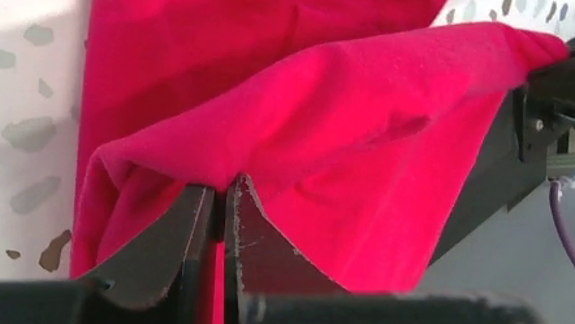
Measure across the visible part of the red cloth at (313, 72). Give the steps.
True size: about 18.8 cm
Edge pixels: (87, 53), (507, 90)
Apparent size = sqrt((507 - 87)^2 + (90 - 53)^2) = 422 px
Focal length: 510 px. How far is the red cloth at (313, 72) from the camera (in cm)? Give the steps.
Depth = focal length * true size / apparent size = 510 * 18.8 / 422 = 22.7 cm
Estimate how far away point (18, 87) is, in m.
0.195
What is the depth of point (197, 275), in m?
0.077
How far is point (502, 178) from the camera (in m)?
0.427
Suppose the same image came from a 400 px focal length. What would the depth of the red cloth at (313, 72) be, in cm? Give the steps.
Depth = focal length * true size / apparent size = 400 * 18.8 / 422 = 17.8 cm
